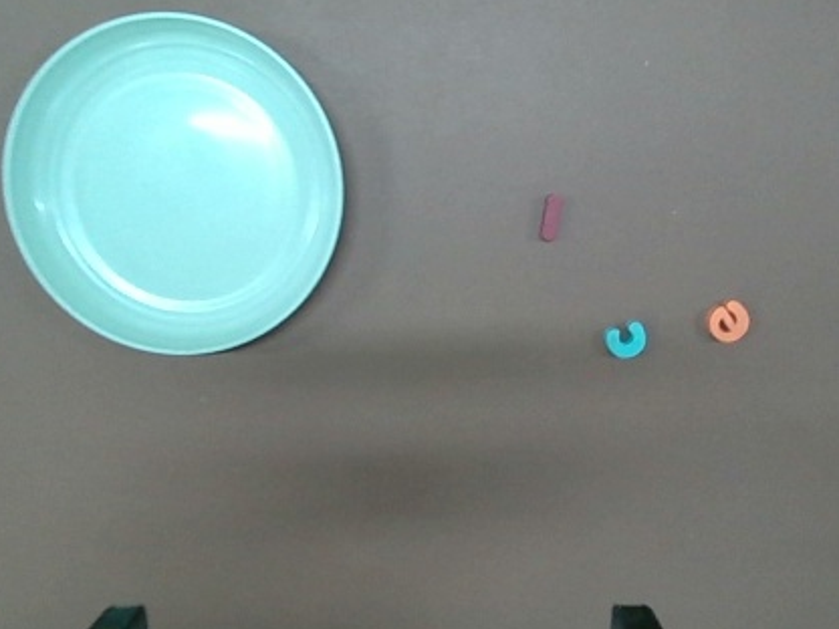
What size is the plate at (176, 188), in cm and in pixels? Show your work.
Actual size ≈ 19.8 cm
Edges: (172, 13), (172, 353)
Size in pixels = 353 − 13 = 340 px
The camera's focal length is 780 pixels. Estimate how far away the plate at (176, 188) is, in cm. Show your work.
Depth = focal length × actual size ÷ size in pixels = 780 × 19.8 ÷ 340 = 45.4 cm
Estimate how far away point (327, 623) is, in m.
0.532
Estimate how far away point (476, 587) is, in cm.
53.0
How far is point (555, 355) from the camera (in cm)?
50.4
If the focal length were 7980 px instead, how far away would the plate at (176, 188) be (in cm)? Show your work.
Depth = focal length × actual size ÷ size in pixels = 7980 × 19.8 ÷ 340 = 464.7 cm
